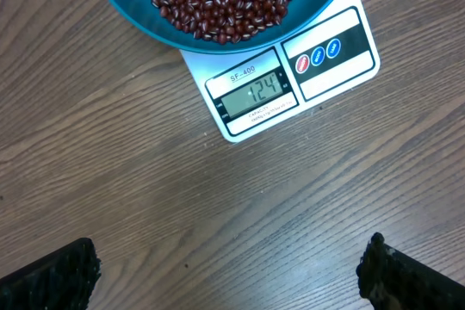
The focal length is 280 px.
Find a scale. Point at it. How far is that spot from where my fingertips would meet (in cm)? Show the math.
Where the fingertips would meet: pixel (231, 254), depth ≈ 9.5 cm
Scale: pixel (263, 84), depth ≈ 24.7 cm
Forward = object depth - fingertip depth = 24.7 - 9.5 = 15.2 cm
Right of the fingertips ≈ 2.6 cm
Down from the fingertips ≈ -9.6 cm
Distance = sqrt(forward^2 + right^2 + down^2) = sqrt(15.2^2 + 2.6^2 + (-9.6)^2) = 18.2 cm
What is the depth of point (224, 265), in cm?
30.0
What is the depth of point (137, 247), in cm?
29.9
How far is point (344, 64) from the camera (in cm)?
24.3
